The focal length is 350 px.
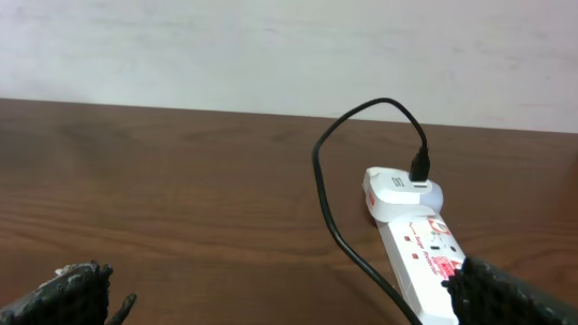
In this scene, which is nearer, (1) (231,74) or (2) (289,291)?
(2) (289,291)

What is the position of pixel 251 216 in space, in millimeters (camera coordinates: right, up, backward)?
(-41, -58, -375)

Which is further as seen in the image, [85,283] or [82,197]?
[82,197]

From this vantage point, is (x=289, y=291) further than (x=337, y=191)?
No

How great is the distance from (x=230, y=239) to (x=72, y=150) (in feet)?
0.933

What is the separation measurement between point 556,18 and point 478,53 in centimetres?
11.4

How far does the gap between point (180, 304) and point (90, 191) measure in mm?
200

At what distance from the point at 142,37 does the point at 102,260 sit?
1.276ft

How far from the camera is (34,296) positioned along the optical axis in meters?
0.069

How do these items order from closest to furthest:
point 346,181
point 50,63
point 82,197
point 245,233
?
point 245,233 → point 82,197 → point 346,181 → point 50,63

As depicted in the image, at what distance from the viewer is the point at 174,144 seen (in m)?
0.499

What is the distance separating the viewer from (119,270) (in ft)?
0.972

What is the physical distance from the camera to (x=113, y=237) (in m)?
0.330

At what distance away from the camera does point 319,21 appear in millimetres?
550

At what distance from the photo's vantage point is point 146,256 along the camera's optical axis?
0.313 meters

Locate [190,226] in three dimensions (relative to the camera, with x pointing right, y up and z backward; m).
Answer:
(-0.102, -0.066, -0.353)

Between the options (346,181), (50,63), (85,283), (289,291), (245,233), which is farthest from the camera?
(50,63)

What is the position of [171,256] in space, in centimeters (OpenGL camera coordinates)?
(-10.9, -8.7, -31.6)

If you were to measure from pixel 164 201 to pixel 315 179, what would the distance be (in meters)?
0.183

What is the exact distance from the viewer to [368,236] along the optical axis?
35.9 cm

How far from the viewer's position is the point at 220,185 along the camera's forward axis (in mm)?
422

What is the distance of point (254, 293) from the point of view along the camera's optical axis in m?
0.289

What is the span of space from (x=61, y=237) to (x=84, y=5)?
1.262 ft
